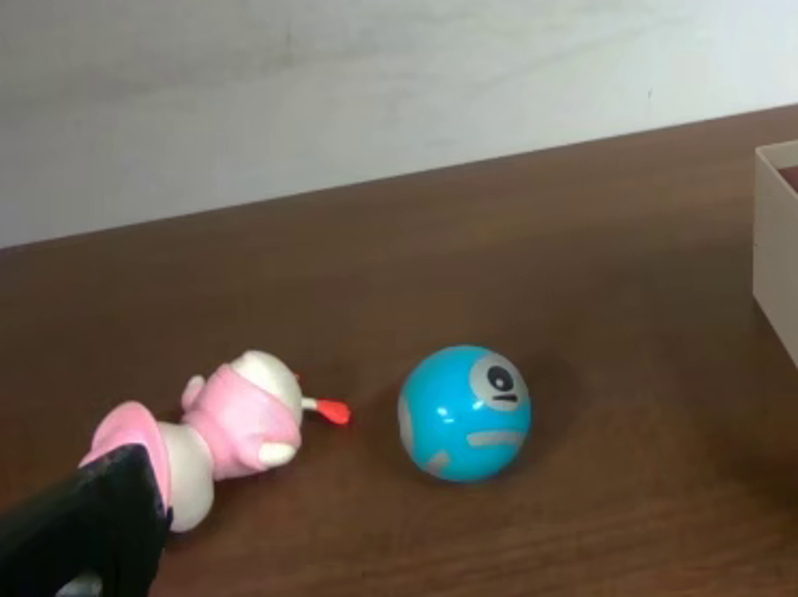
1. If the robot picked up the blue ball, which horizontal direction would it need to carry it to reach the pink toy?
left
2. Is the blue ball narrow enough to fit between the fingers when they open to 100 millimeters?
yes
